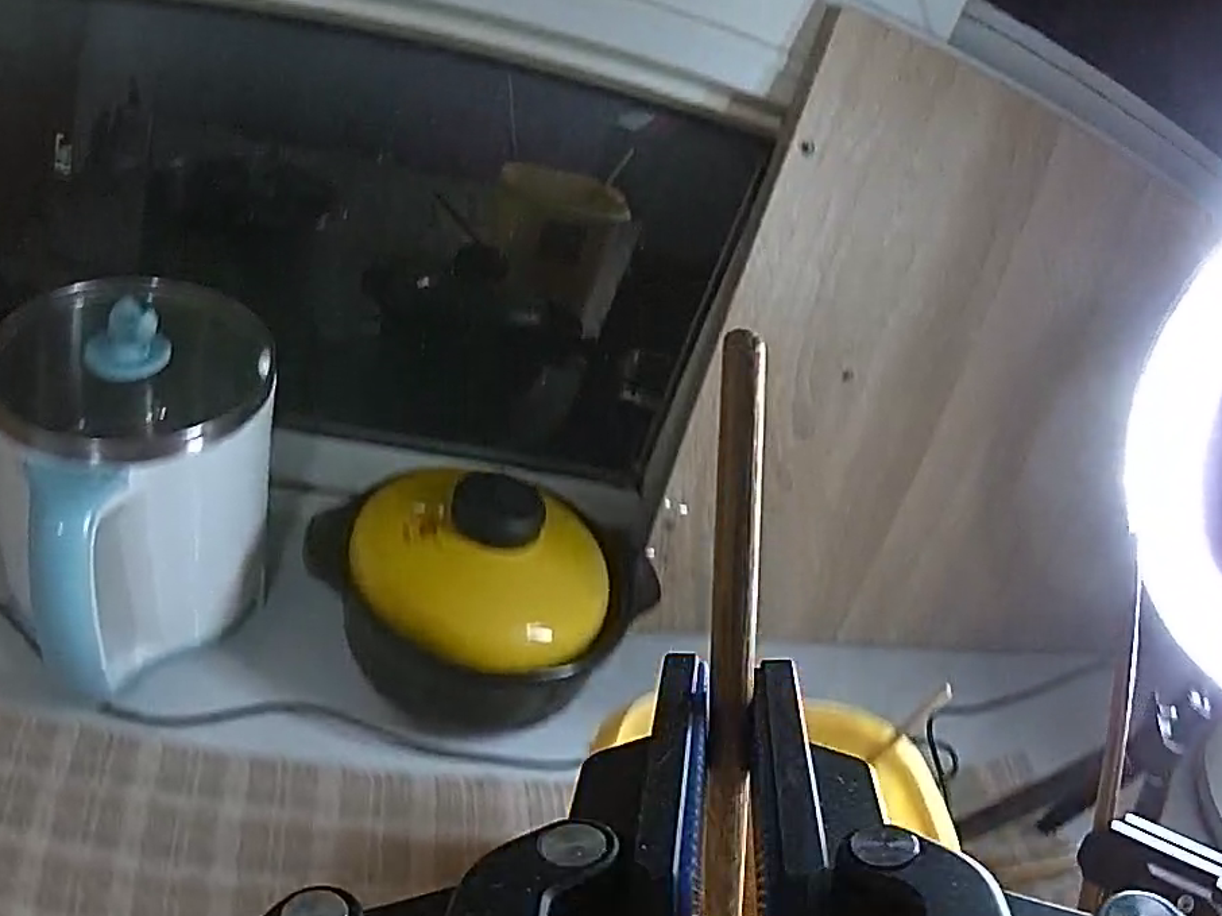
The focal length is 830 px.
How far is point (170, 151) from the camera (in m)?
0.41
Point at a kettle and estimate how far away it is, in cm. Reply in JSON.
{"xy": [123, 395], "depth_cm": 31.4}
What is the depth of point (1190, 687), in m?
0.37
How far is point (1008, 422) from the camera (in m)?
0.57
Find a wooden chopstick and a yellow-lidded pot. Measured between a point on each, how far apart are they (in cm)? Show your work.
Wooden chopstick: at (737, 517), depth ≈ 11.9 cm
Yellow-lidded pot: at (475, 565), depth ≈ 40.1 cm
Gap across the image ≈ 13.1 cm
Depth gap = 40.1 - 11.9 = 28.2 cm
Total distance = √(gap across the image² + depth gap²) = √(13.1² + 28.2²) = 31.1 cm
